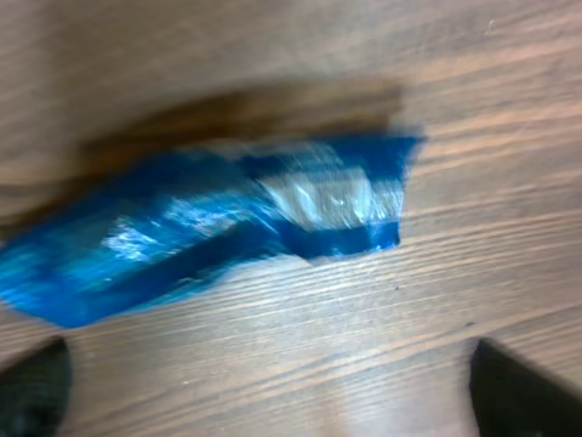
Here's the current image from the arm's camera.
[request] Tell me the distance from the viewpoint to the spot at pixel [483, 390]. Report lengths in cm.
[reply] Looks like 8.3 centimeters.
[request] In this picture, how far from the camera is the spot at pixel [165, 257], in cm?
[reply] Roughly 14.2 centimeters.
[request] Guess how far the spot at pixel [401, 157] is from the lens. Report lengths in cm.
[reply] About 13.8 centimeters from the camera.
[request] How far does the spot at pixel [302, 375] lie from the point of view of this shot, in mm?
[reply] The depth is 251 millimeters.
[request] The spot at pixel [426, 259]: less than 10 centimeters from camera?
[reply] no
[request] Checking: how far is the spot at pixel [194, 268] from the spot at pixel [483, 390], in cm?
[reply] It's about 9.7 centimeters.
